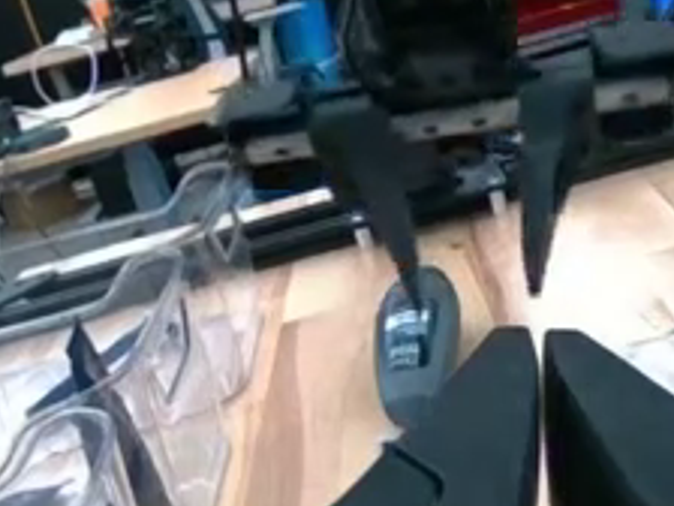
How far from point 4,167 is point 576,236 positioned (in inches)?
64.18

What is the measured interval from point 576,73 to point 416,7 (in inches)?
2.57

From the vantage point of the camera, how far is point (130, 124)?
2.05 m

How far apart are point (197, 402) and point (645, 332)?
232 mm

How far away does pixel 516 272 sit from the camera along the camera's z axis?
63.0cm

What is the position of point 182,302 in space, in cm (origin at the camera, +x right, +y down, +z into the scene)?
(-7.2, 2.3, 47.8)

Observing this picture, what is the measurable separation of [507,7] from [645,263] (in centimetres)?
27.0

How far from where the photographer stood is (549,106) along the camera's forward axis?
0.36 m

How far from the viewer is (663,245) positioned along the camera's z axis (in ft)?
1.96

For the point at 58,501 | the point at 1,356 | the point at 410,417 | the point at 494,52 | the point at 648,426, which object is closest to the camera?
the point at 648,426

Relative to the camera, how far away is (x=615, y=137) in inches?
15.91

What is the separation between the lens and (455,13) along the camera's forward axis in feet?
1.18

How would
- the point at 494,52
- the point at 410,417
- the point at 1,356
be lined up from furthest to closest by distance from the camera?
the point at 1,356 → the point at 410,417 → the point at 494,52

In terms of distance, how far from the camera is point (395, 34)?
366 millimetres

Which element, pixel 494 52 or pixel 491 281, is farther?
pixel 491 281

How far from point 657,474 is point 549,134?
0.978ft

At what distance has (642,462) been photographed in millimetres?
72

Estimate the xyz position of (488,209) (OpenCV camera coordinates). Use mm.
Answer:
(120, -35, 755)

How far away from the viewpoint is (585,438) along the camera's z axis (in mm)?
82

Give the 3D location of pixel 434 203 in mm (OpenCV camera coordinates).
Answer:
(80, -40, 774)

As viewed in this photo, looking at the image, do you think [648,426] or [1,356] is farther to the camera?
[1,356]
